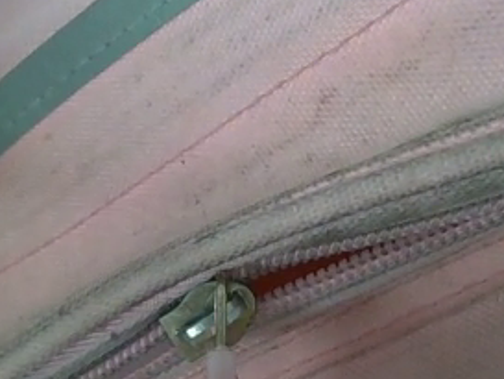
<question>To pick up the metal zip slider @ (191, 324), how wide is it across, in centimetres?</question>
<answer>It measures about 1.3 cm.</answer>
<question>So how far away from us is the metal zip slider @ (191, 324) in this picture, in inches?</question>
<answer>It's 4.1 in away.</answer>
